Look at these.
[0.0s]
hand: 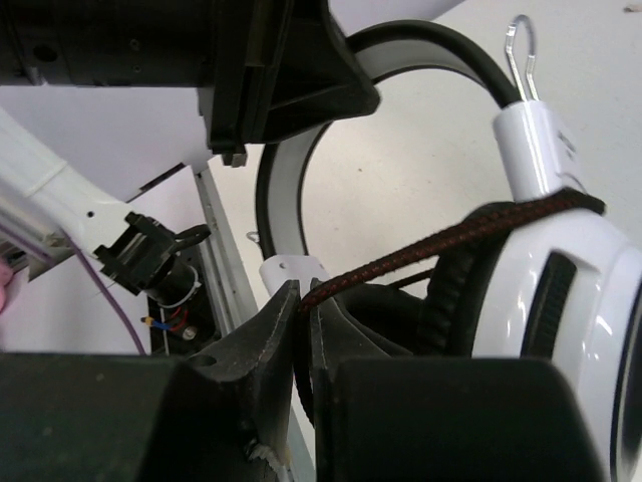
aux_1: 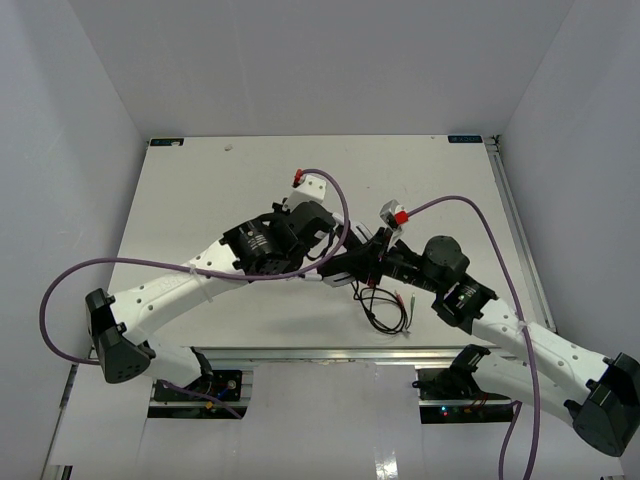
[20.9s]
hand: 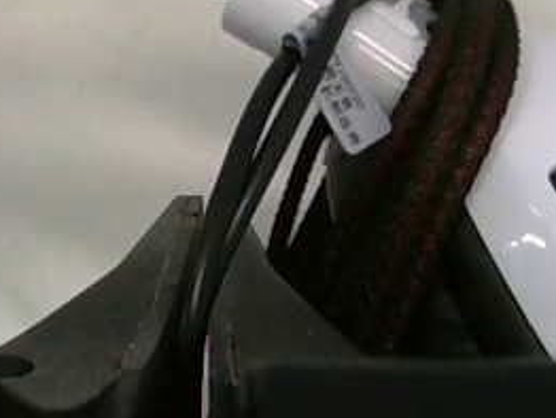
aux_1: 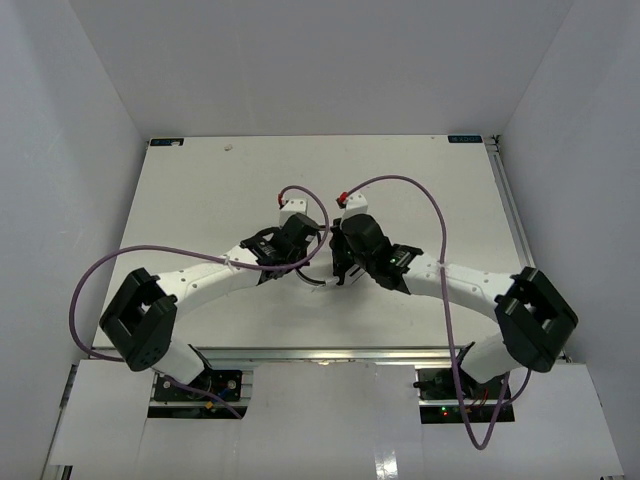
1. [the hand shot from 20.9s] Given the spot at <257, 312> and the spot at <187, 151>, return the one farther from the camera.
the spot at <187, 151>
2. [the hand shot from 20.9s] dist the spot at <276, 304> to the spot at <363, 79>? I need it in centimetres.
approximately 4.0cm
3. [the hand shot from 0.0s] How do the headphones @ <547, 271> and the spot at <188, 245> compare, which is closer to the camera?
the headphones @ <547, 271>
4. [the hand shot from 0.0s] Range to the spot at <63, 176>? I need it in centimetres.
approximately 38.9cm
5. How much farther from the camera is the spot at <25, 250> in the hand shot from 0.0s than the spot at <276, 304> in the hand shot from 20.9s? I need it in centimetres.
61.1cm
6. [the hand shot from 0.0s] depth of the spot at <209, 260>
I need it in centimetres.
approximately 58.2cm
